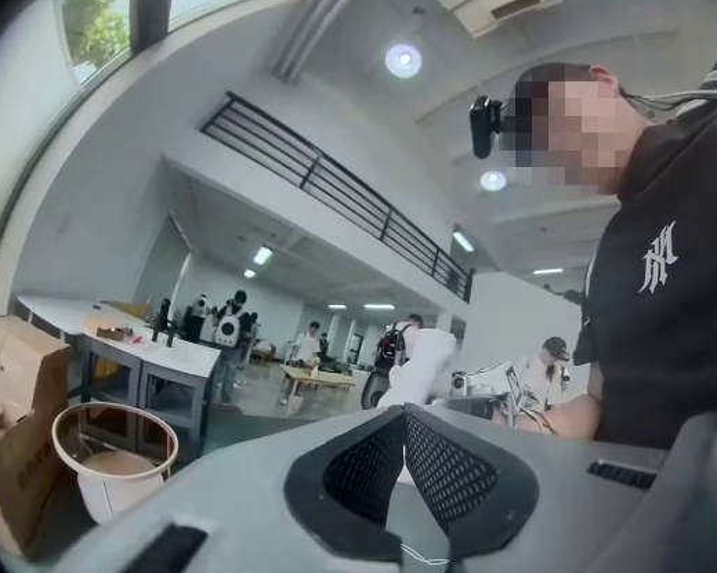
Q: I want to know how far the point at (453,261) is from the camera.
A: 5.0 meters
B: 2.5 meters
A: A
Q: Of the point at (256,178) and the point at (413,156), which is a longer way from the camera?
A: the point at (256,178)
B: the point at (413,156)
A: B
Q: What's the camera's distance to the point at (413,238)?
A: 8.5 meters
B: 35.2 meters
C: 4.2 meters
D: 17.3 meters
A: C
